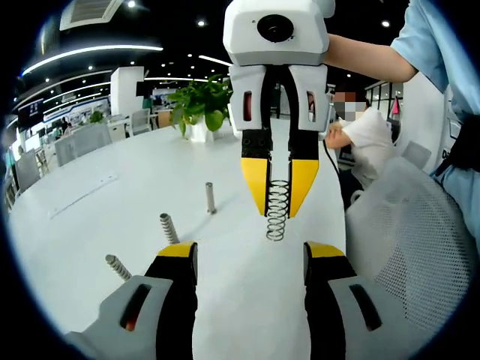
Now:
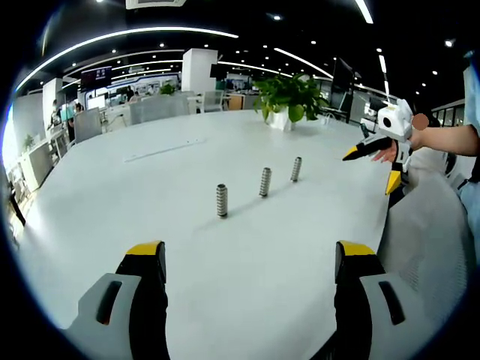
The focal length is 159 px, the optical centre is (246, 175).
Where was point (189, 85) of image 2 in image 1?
[118, 108]
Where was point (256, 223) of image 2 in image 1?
hidden
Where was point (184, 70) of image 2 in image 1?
[112, 92]
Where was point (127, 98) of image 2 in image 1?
[62, 131]
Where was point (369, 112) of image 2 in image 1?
hidden
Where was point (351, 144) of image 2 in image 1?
[285, 141]
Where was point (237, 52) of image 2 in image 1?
[163, 65]
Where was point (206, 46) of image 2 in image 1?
[132, 63]
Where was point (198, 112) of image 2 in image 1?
[127, 136]
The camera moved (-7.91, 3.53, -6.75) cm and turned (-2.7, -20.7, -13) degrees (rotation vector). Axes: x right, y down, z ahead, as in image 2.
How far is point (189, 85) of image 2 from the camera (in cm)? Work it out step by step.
Same point in image 1: (118, 108)
Lens distortion: too large to triangulate
Depth by eye ≈ 441.8 cm
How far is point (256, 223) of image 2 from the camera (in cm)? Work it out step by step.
Same point in image 1: hidden, so can't triangulate
Depth by eye ≈ 23.9 cm
